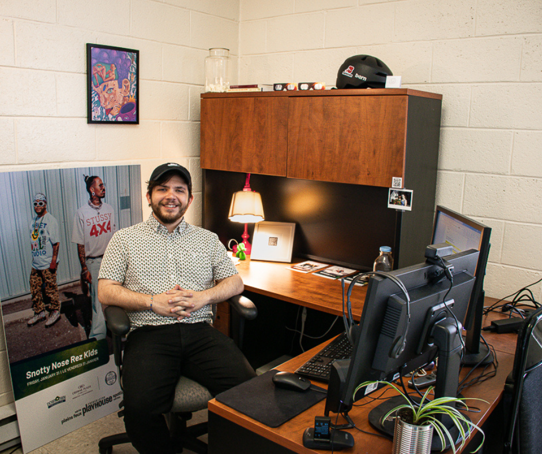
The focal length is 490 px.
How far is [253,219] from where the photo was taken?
2.95m

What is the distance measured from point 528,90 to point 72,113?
2216 millimetres

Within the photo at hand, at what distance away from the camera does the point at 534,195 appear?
7.58 ft

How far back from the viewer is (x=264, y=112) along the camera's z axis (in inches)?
104

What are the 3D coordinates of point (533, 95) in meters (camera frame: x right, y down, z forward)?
(1.21, -0.61, 2.26)

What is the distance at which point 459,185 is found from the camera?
2.50 m

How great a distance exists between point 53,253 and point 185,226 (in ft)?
2.28

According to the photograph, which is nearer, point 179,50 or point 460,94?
point 460,94

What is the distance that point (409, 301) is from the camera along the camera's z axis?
115 centimetres

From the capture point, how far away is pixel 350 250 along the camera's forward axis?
2.80 metres

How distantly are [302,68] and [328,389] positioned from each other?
86.3 inches

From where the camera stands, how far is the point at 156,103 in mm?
2865

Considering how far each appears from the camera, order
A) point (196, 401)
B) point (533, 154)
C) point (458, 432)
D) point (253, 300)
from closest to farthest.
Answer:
point (458, 432)
point (196, 401)
point (533, 154)
point (253, 300)

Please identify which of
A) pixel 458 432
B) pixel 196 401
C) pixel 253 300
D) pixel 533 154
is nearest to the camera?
pixel 458 432

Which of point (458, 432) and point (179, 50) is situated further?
point (179, 50)

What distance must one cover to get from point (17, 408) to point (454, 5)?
289 centimetres

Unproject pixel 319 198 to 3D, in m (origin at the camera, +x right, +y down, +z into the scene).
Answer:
(0.28, -0.17, 2.88)

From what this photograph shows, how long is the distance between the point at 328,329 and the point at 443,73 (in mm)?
1614

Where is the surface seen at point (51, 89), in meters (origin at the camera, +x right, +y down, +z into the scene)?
(-1.07, -0.67, 2.38)

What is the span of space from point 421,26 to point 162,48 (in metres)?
1.45

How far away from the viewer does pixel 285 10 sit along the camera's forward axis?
3.03 metres

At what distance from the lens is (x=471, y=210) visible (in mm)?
2486

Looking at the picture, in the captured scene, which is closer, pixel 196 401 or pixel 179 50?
pixel 196 401
